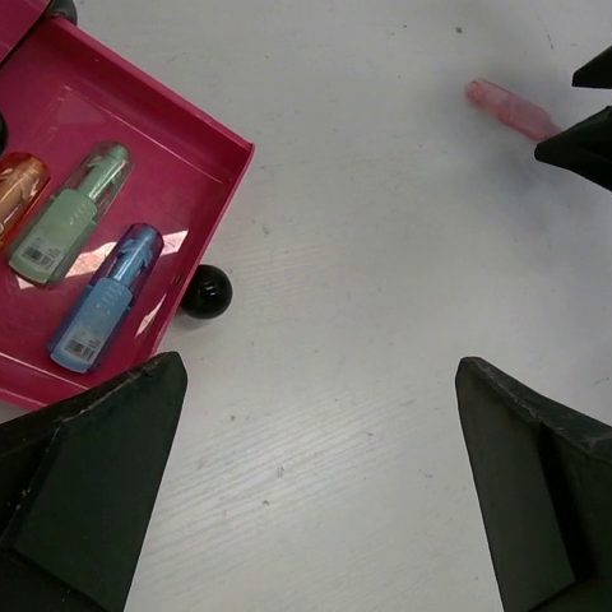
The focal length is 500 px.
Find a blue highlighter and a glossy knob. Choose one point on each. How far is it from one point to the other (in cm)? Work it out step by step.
Blue highlighter: at (83, 338), depth ≈ 24.5 cm
Glossy knob: at (208, 298), depth ≈ 26.7 cm
Gap in the image plane ≈ 6.0 cm
Depth gap = 26.7 − 24.5 = 2.2 cm
Distance = √(gap in the image plane² + depth gap²) = √(6.0² + 2.2²) = 6.4 cm
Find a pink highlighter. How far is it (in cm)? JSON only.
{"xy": [491, 98], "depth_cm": 41.3}
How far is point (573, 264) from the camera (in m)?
0.446
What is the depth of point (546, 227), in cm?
43.6
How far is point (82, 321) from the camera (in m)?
0.245
